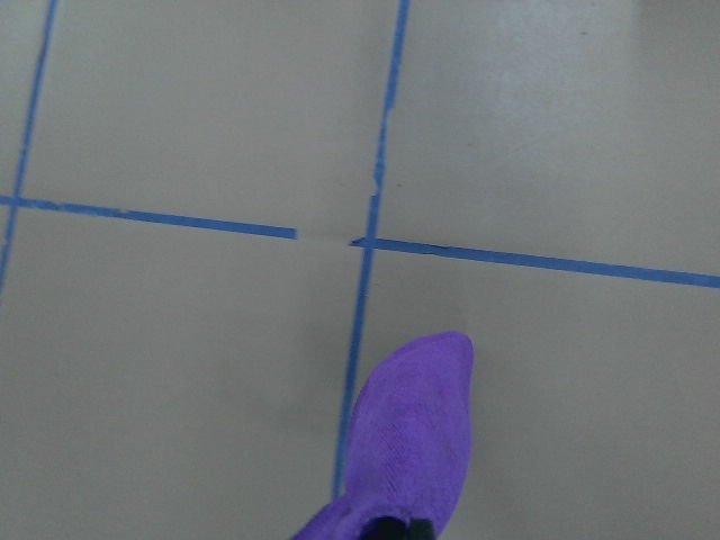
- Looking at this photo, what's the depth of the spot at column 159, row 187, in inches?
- 21.1 in
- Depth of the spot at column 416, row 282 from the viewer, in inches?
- 18.7 in
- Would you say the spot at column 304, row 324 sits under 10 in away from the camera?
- no
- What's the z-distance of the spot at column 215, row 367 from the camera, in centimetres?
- 50.2 cm
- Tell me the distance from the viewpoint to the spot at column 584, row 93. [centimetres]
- 47.0 cm
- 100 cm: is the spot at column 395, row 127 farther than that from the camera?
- no
